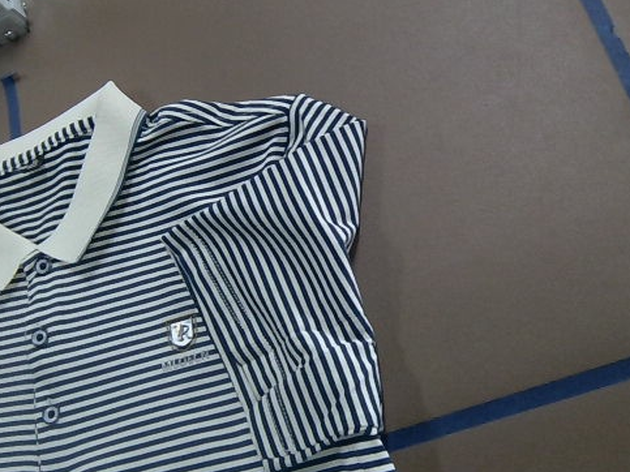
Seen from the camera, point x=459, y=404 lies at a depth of 30.3 cm.
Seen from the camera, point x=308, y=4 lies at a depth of 41.1 cm.
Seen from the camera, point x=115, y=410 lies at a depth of 37.0 cm.
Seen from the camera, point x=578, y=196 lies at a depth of 31.1 cm.
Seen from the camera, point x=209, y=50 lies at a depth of 43.1 cm.
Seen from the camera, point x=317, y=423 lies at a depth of 31.0 cm.
